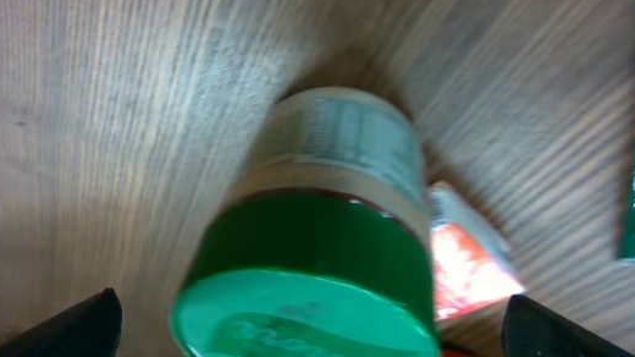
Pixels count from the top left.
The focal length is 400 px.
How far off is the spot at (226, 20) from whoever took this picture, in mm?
about 135 mm
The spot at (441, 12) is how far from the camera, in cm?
about 12 cm
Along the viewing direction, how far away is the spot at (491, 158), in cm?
about 15 cm
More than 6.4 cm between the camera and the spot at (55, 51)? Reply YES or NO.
YES
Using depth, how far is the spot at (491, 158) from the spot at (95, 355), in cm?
about 14 cm
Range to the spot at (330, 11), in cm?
about 13 cm
